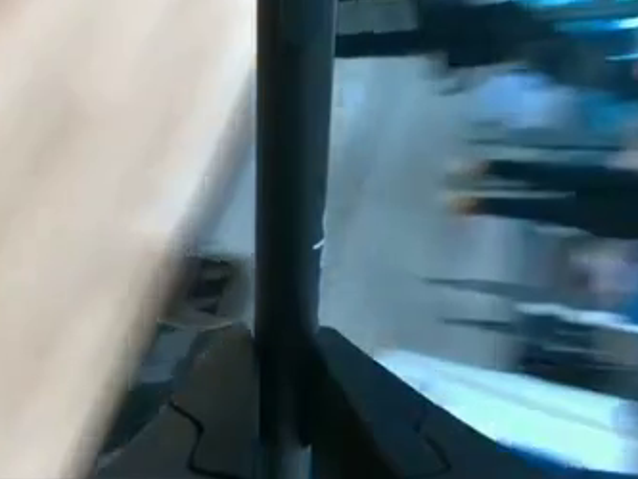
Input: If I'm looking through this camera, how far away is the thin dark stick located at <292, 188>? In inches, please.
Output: 3.3
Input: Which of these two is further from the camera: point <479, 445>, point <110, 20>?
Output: point <110, 20>
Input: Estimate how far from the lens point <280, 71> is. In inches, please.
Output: 3.2
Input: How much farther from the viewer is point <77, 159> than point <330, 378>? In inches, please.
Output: 7.8
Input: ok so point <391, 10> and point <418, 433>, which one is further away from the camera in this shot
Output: point <391, 10>
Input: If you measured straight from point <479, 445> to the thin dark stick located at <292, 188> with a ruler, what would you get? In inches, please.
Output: 1.5
